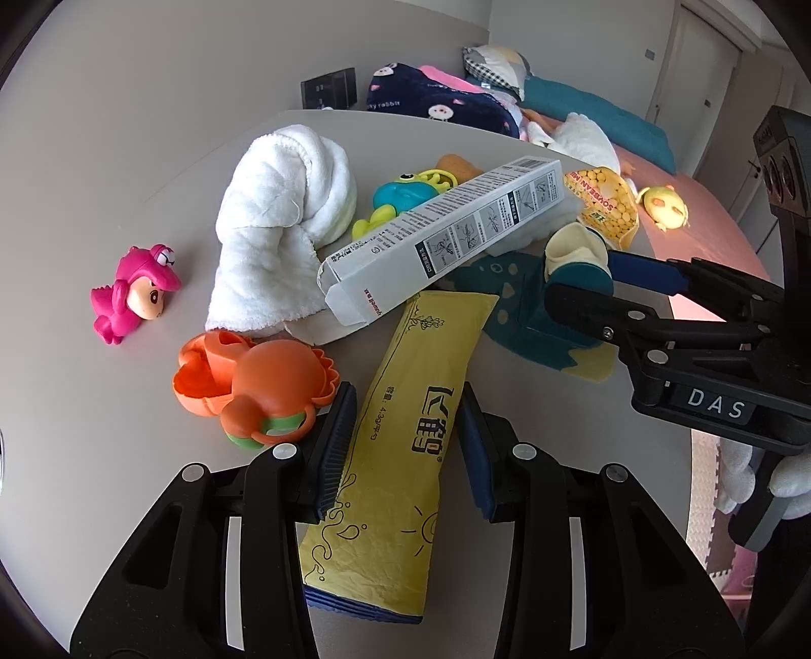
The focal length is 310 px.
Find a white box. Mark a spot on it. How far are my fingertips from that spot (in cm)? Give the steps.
Where the fingertips would meet: pixel (407, 404), depth ≈ 13.1 cm
White box: pixel (378, 270), depth ≈ 12.7 cm
Forward = object depth − fingertip depth = 12.7 − 13.1 = -0.4 cm
Right of the fingertips ≈ -1.2 cm
Down from the fingertips ≈ -5.6 cm
Total distance = √(forward² + right² + down²) = √((-0.4)² + (-1.2)² + (-5.6)²) = 5.7 cm
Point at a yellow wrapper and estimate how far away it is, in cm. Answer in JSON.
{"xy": [370, 550], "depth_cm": 7.7}
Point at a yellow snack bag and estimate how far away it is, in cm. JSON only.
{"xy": [612, 214], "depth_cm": 20.7}
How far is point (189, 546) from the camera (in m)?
0.04
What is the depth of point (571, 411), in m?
0.13
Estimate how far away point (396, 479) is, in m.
0.09
